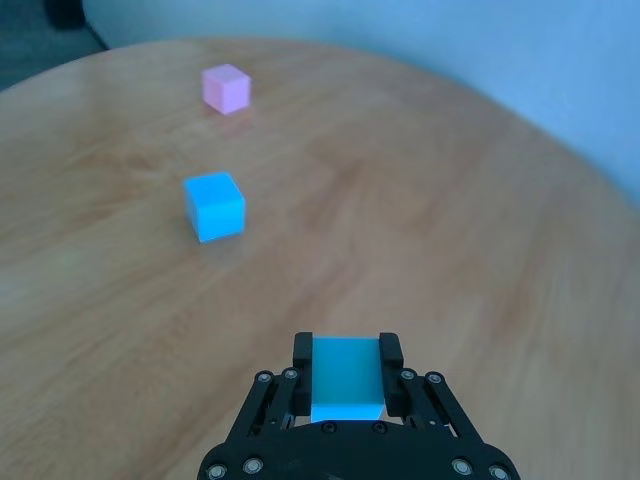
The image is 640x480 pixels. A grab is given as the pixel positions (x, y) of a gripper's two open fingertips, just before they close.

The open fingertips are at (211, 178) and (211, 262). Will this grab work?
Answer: Yes

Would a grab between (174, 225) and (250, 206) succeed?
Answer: Yes

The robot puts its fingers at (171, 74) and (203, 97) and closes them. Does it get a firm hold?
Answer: No

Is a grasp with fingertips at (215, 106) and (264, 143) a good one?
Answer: No

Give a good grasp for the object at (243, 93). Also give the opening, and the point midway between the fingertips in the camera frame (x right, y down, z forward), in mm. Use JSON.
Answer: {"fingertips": [[201, 84], [256, 110]], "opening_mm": 67, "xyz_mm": [-87, -138, 374]}

